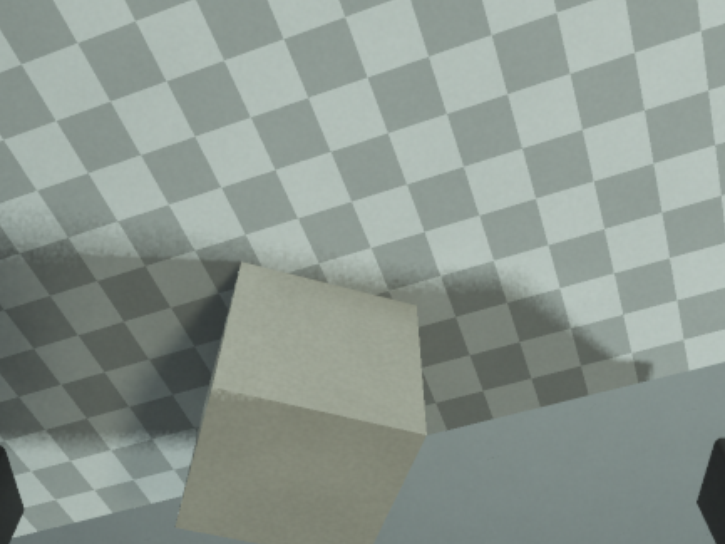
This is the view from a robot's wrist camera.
Looking at pixel (116, 263) and the block at (307, 417), what sits nearer the lens is the block at (307, 417).
As the crow flies, the block at (307, 417) to pixel (362, 374) is 0.5 inches.
Pixel (362, 374) appears at a camera distance of 4.4 inches.
